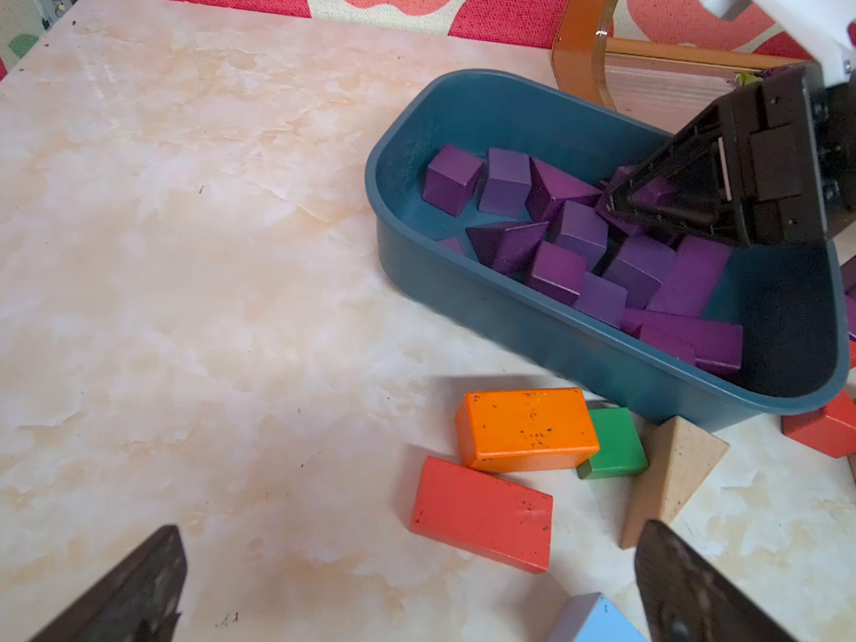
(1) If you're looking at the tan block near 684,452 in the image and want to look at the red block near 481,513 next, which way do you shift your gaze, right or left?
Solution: Left
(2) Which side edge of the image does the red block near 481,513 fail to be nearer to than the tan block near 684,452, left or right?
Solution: Right
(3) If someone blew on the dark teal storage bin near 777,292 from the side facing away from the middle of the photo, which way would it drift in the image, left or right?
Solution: Left
